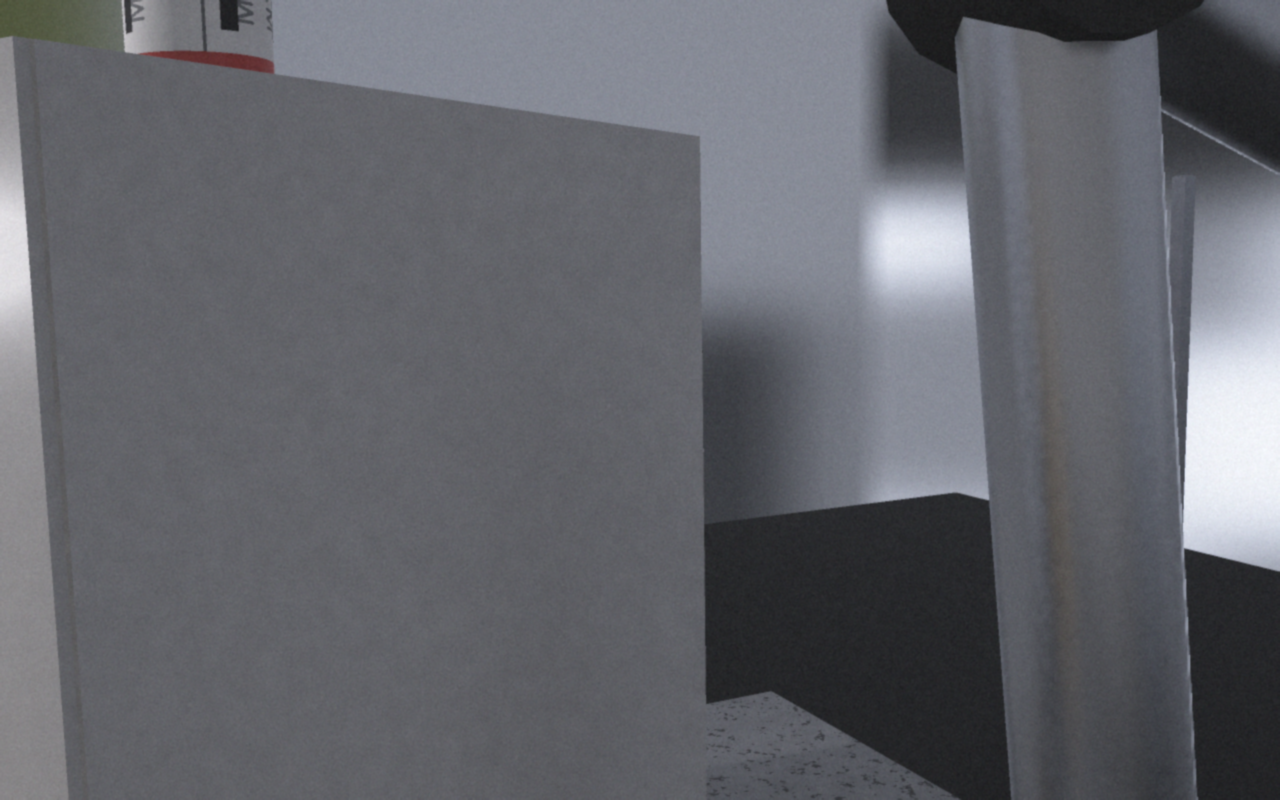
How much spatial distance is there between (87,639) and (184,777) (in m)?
0.083

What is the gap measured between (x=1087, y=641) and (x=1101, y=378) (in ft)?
0.347

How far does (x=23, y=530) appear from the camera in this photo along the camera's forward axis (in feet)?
1.588

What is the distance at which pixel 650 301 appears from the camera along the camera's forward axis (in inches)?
32.69

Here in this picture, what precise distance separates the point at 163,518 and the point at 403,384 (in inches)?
6.00

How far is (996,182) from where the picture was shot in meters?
0.480

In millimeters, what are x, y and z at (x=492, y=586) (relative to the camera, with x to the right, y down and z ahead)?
(-84, 106, 702)

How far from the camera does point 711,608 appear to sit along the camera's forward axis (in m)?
4.636

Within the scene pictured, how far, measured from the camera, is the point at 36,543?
1.576 ft

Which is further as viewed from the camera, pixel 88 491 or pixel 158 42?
pixel 158 42

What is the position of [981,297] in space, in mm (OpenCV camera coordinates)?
(139, -42, 502)

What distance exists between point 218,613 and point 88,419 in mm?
108

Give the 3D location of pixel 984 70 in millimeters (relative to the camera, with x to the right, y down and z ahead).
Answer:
(134, -128, 476)

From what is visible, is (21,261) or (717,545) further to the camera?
(717,545)

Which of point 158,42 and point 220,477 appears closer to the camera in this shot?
point 220,477

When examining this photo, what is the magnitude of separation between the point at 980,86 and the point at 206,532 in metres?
0.372

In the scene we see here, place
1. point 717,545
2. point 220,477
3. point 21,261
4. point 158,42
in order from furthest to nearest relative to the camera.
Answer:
point 717,545
point 158,42
point 220,477
point 21,261

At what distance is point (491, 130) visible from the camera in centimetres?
68.1

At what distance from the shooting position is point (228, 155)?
20.98 inches

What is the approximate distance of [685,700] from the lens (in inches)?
35.36

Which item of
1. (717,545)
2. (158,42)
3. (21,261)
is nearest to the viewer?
(21,261)

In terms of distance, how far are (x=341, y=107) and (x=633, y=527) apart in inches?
14.04

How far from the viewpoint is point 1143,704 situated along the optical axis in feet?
1.608
